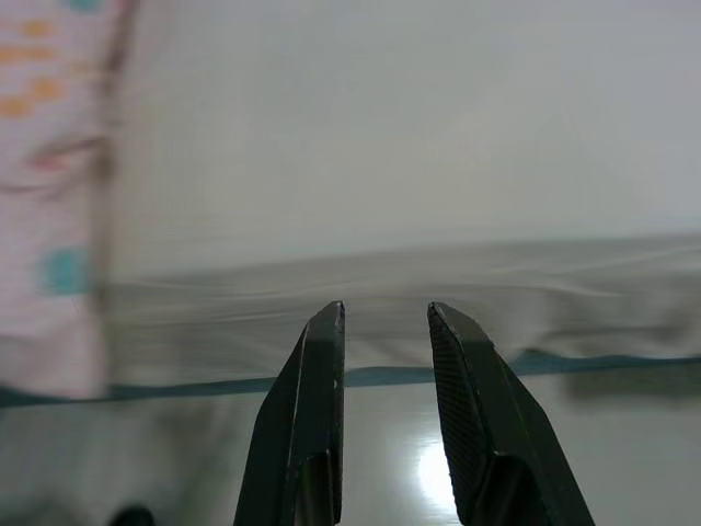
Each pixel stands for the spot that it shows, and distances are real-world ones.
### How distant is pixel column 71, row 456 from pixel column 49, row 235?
0.755 m

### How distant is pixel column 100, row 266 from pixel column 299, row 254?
0.140 m

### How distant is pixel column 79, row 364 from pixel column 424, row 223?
0.263 m

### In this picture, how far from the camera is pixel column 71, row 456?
0.829 m

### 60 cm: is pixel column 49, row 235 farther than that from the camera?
No

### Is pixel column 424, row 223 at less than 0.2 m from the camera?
No

